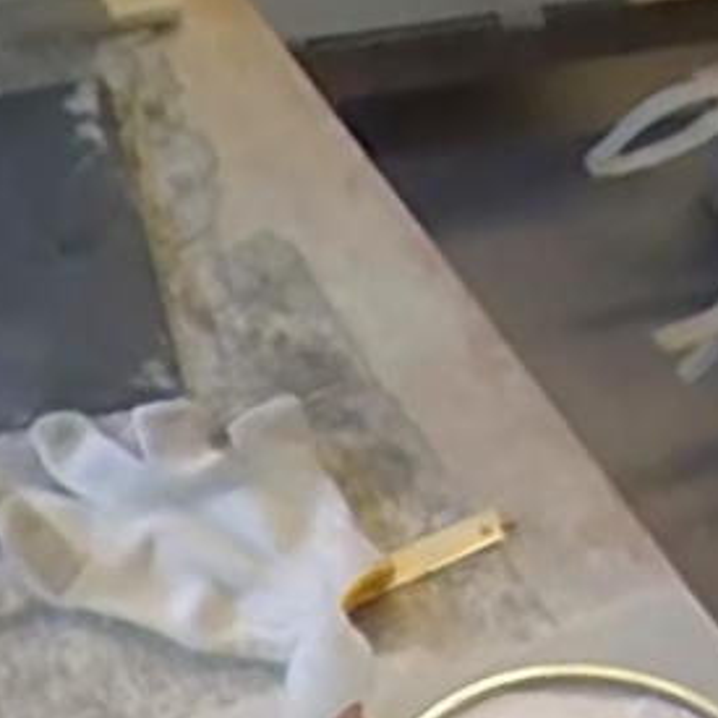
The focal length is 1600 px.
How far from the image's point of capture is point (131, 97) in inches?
37.83

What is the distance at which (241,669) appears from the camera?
63.8cm

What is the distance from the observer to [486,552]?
696 millimetres

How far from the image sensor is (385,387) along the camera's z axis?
77.9 cm

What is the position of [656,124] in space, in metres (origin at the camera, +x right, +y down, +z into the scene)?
(0.394, -0.307, 2.174)

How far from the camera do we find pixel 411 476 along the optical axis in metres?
0.74

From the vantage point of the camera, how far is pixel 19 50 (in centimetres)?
99.0

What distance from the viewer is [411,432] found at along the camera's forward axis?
2.489 ft

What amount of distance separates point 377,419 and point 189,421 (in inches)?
3.70

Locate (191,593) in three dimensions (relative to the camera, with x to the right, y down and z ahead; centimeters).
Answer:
(-7.0, 9.8, 66.2)

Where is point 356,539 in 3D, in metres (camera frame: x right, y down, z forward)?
(-0.001, 0.077, 0.684)

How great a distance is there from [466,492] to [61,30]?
429 millimetres

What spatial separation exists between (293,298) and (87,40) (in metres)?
0.27

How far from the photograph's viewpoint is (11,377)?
77.3cm

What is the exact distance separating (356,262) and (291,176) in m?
0.08

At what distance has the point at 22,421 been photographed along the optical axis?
746 mm
